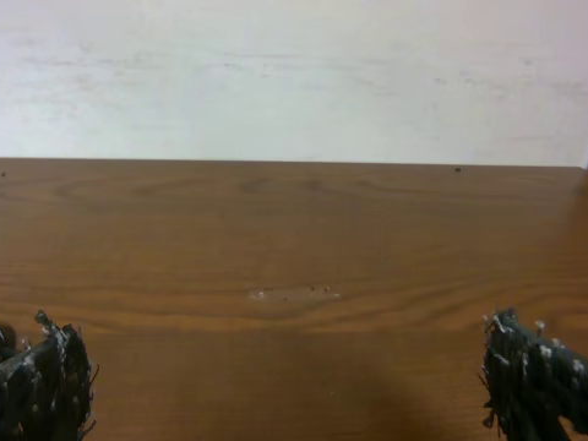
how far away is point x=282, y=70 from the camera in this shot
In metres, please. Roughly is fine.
0.55
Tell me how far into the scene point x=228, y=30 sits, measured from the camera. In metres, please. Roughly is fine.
0.51
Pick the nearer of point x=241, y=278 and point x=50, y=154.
point x=241, y=278
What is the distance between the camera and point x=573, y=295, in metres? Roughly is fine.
0.39
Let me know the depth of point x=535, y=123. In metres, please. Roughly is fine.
0.62
